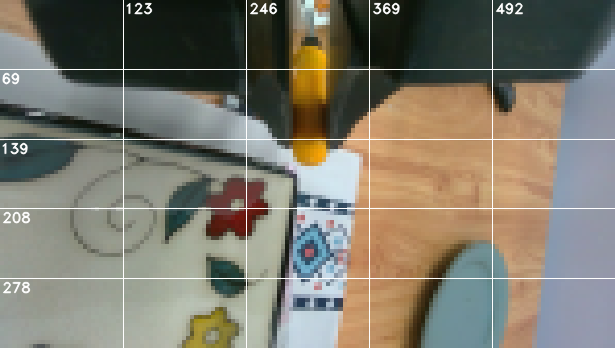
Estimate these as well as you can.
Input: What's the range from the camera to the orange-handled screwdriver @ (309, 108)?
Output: approx. 13.5 cm
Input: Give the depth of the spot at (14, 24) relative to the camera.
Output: approx. 13.9 cm
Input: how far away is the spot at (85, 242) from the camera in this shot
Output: approx. 14.9 cm
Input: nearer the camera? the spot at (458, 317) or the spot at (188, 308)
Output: the spot at (188, 308)
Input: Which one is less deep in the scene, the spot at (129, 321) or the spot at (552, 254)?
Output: the spot at (129, 321)
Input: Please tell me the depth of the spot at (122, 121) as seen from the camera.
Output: approx. 16.1 cm
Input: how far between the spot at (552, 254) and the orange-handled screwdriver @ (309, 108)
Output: approx. 72.2 cm
